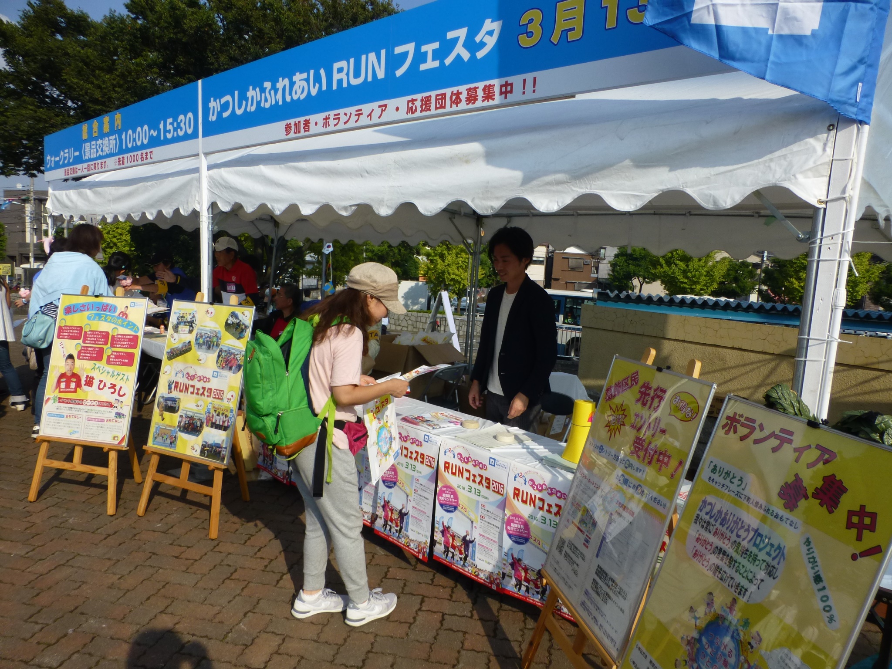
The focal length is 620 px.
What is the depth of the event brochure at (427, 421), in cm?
328.3
